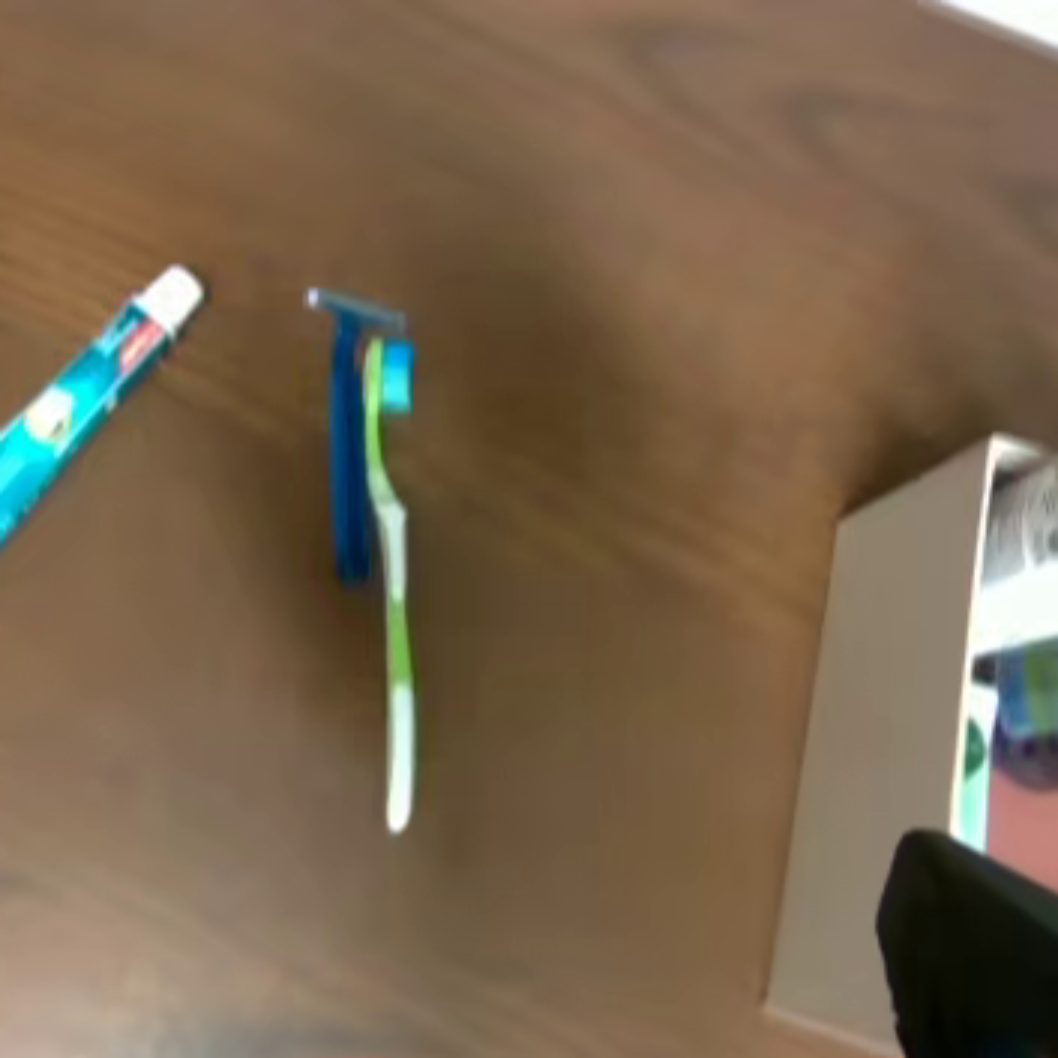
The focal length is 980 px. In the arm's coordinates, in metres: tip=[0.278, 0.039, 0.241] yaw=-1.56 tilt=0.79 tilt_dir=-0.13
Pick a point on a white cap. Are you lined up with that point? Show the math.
White cap: pixel (172, 298)
Where the gripper would land if it went straight down: (286, 871)
Gap right in the image ≈ -0.054 m
Gap up in the image ≈ 0.207 m
Image right, in the arm's axes = (cos(yaw), sin(yaw)) = (cos(-1.56), sin(-1.56)) = (0.011, -1.000)
Image up, in the arm's axes = (-sin(yaw), cos(yaw)) = (1.000, 0.011)
Move = gap right · image right + gap up · image up = -0.054 · (0.011, -1.000) + 0.207 · (1.000, 0.011) = (0.206, 0.056) m
Target = tip + move = (0.278, 0.039) + (0.206, 0.056) = (0.484, 0.095) m
Distance to move = √(0.206² + 0.056²) = 0.213 m
Lined up (within 0.02 m)? 0.213 ≥ 0.02, so no
